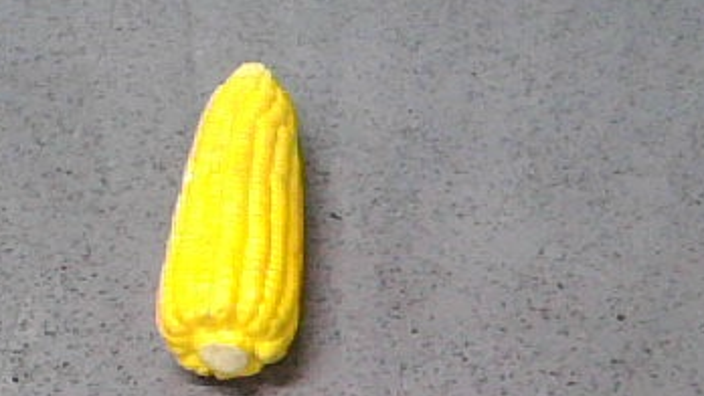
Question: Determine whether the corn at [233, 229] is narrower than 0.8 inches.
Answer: No.

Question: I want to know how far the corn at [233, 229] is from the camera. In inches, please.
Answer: 14.3 inches.

